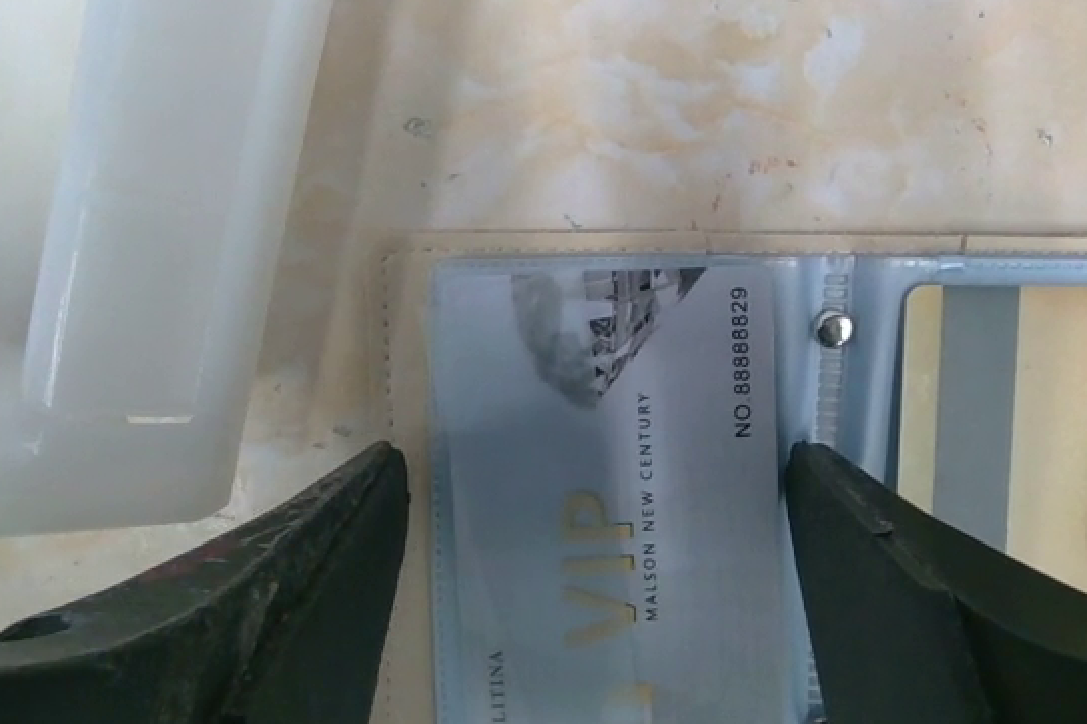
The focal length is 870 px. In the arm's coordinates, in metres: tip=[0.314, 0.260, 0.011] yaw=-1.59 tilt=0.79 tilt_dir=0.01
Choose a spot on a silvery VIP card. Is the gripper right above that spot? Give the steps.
Silvery VIP card: pixel (606, 494)
Going straight down, the gripper lands at: (605, 458)
Error right in the picture ≈ 0.000 m
Error up in the picture ≈ -0.007 m
Picture right, in the arm's axes = (cos(yaw), sin(yaw)) = (cos(-1.59), sin(-1.59)) = (-0.019, -1.000)
Picture up, in the arm's axes = (-sin(yaw), cos(yaw)) = (1.000, -0.019)
Move = error right × picture right + error up × picture up = 0.000 × (-0.019, -1.000) + (-0.007) × (1.000, -0.019) = (-0.007, 0.000) m
New position = tip + move = (0.314, 0.260) + (-0.007, 0.000) = (0.307, 0.260) m
Distance to move = √((-0.007)² + 0.000²) = 0.007 m
Lined up (within 0.02 m)? 0.007 < 0.02, so yes
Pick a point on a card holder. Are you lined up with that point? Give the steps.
Card holder: pixel (967, 345)
Going straight down, the gripper lands at: (605, 458)
Error right in the picture ≈ 0.062 m
Error up in the picture ≈ 0.019 m
Picture right, in the arm's axes = (cos(yaw), sin(yaw)) = (cos(-1.59), sin(-1.59)) = (-0.019, -1.000)
Picture up, in the arm's axes = (-sin(yaw), cos(yaw)) = (1.000, -0.019)
Move = error right × picture right + error up × picture up = 0.062 × (-0.019, -1.000) + 0.019 × (1.000, -0.019) = (0.018, -0.062) m
New position = tip + move = (0.314, 0.260) + (0.018, -0.062) = (0.332, 0.198) m
Distance to move = √(0.018² + (-0.062)²) = 0.065 m
Lined up (within 0.02 m)? 0.065 ≥ 0.02, so no
